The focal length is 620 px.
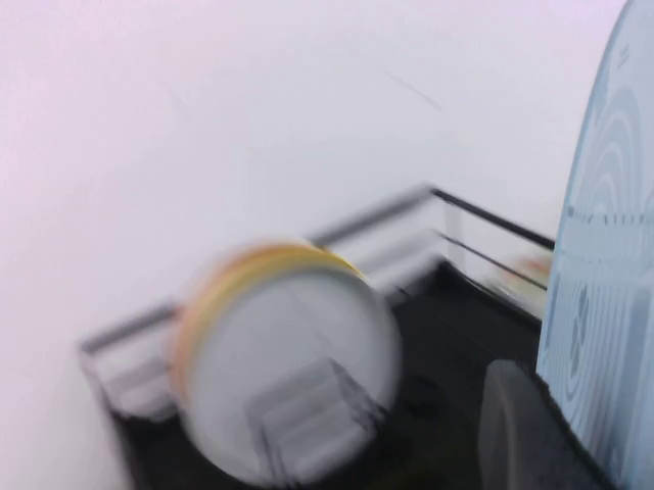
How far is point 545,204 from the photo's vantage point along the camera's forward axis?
808 mm

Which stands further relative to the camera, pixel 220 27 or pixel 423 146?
pixel 423 146

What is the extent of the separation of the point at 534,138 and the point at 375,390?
0.390m

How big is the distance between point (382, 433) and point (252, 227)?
0.771 ft

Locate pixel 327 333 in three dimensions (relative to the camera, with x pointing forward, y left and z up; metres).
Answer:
(0.536, -0.004, -0.070)

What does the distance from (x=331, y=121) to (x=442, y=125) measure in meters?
0.142

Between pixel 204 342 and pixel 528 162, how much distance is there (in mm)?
485

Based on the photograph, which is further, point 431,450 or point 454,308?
point 454,308

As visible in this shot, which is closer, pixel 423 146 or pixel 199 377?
pixel 199 377

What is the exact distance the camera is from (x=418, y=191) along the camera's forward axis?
706 mm

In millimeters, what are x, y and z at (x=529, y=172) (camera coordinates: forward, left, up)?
(775, -258, 102)

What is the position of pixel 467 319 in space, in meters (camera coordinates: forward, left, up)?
(0.686, -0.160, -0.073)

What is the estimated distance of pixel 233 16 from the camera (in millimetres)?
532

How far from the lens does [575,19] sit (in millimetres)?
722

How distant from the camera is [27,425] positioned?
588 millimetres

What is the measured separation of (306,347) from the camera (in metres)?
0.531

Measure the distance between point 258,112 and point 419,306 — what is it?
30.2cm

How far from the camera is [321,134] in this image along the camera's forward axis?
62.0 centimetres

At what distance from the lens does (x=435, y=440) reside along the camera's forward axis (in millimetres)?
544

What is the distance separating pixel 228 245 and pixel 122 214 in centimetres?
10.8

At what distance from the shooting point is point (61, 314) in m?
0.562
